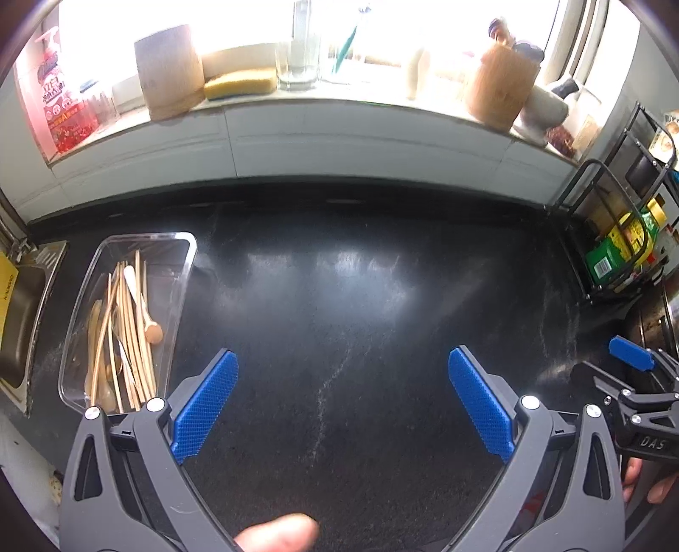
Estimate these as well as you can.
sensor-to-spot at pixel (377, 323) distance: 31.7 centimetres
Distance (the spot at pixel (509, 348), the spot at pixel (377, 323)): 20.3 centimetres
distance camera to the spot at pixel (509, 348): 31.0 centimetres
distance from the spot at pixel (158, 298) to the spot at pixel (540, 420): 40.1 centimetres
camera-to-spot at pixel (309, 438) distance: 23.9 centimetres
